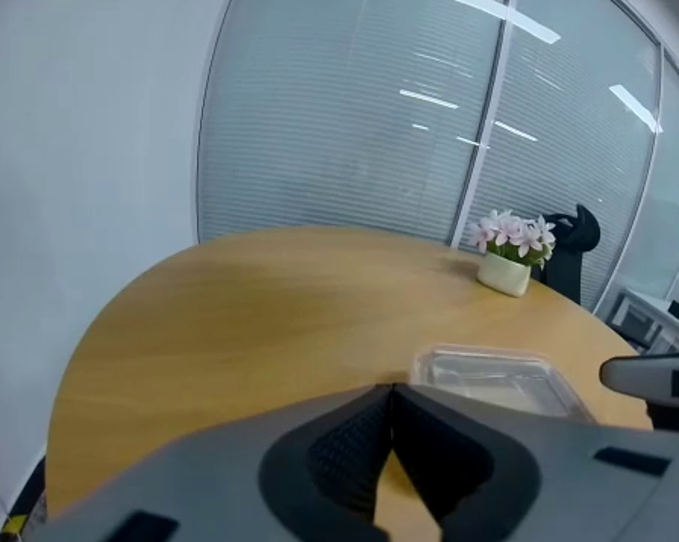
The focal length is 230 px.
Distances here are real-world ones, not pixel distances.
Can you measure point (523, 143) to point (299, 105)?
About 33.1 in.

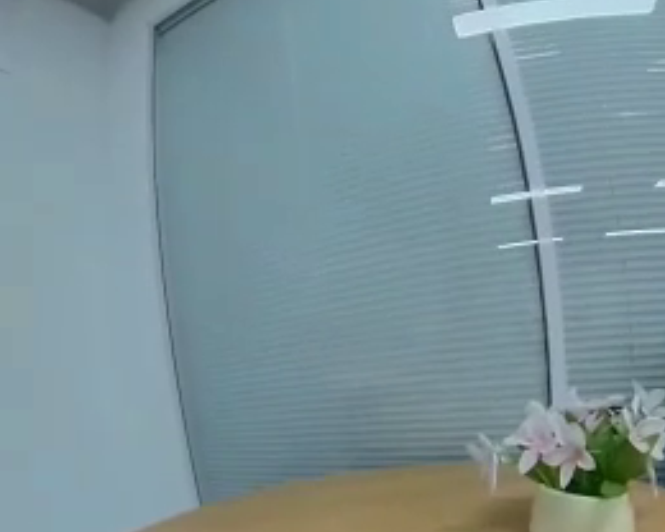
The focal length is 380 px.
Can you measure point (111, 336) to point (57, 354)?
About 7.1 in.

